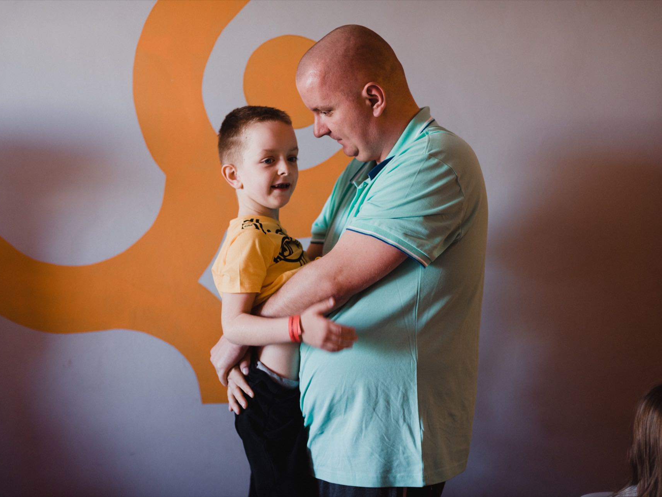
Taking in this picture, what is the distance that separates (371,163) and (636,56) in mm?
1366

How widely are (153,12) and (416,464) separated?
1963 mm

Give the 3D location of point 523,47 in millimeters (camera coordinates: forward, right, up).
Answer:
(2211, 798, 836)

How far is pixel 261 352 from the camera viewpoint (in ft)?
5.03

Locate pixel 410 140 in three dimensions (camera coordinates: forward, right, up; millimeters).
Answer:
(1458, 217, 297)

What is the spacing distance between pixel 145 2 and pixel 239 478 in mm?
2046

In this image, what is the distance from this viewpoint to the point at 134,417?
2.24 m

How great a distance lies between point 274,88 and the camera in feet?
7.19

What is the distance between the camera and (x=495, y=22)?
2208 millimetres

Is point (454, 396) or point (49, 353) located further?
point (49, 353)

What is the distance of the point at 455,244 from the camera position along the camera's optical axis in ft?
4.50

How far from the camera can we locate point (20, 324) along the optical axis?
2.18 metres

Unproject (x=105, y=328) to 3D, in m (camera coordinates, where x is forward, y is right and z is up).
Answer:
(2.21, -0.96, -0.34)

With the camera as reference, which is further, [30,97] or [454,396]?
[30,97]

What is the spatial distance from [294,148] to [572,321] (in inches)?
57.2

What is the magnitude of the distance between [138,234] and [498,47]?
1.70 metres

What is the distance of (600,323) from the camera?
7.47ft

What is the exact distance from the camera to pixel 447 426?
4.66 ft

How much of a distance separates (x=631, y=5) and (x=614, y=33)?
0.13 meters

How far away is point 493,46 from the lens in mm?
2212

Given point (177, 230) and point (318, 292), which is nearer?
point (318, 292)
